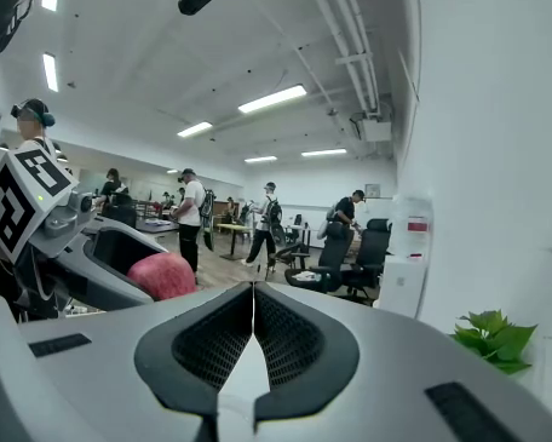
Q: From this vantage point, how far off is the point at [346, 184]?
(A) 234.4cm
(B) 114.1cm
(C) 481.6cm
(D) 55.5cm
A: C
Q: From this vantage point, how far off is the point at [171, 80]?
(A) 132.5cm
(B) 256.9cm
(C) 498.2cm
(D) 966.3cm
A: B
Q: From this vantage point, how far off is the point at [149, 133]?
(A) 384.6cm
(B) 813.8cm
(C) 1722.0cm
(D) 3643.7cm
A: A
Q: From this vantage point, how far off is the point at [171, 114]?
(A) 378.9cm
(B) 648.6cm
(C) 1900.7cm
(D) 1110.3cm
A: A
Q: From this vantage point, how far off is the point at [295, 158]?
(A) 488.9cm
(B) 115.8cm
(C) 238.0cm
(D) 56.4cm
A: A
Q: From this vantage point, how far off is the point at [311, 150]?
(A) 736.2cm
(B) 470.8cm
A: B
